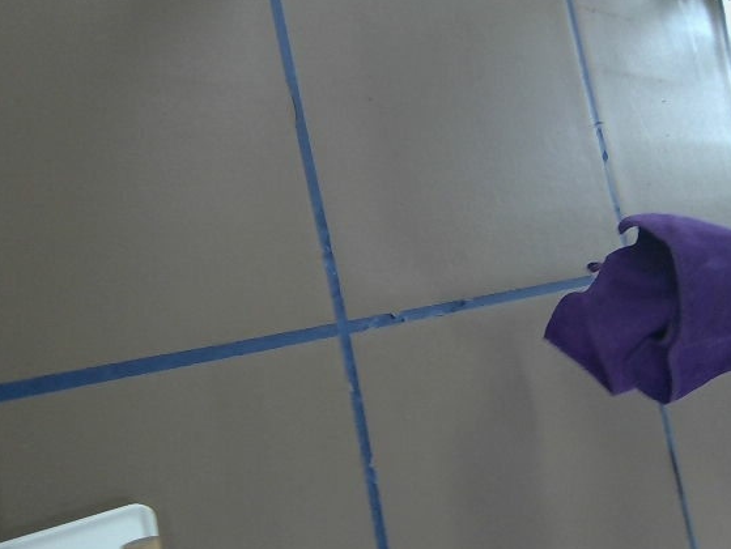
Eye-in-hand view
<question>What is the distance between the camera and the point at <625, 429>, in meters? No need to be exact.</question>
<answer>approx. 0.63 m</answer>
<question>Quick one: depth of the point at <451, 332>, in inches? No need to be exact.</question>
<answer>approx. 20 in</answer>
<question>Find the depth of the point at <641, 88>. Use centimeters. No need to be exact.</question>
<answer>approx. 79 cm</answer>
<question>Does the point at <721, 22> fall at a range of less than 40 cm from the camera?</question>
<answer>nope</answer>
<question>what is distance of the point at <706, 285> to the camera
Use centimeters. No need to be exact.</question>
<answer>approx. 41 cm</answer>
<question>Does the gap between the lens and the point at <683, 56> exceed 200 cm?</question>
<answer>nope</answer>
